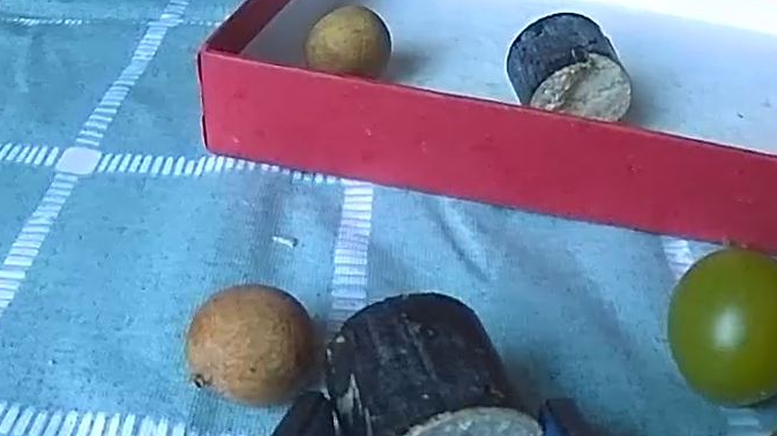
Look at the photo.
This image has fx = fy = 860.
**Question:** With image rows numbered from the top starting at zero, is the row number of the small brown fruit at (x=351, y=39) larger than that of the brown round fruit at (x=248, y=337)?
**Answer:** no

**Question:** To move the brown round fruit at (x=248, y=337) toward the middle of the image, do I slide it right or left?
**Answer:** right

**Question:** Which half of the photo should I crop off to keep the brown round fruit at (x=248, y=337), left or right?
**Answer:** right

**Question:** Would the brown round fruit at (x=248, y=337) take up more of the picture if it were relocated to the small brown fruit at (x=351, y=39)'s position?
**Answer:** no

